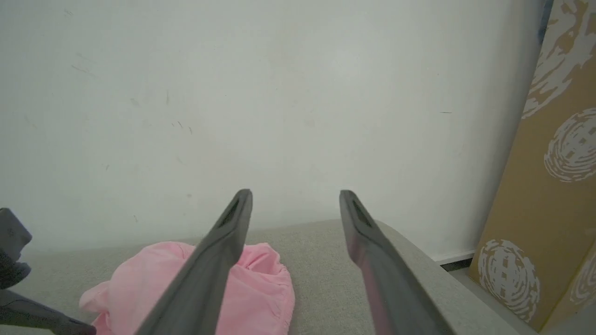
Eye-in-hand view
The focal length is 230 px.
Q1. Kindly provide the distance between the spot at pixel [477, 58] and the spot at pixel [119, 179]. (Unit: cm) Leave out the unit.
A1. 89.5

Q2. Point to a white wall, then give the depth in cm.
A2. [279, 92], 48.8 cm

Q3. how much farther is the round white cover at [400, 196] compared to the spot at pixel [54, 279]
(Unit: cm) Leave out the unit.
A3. Not in the image

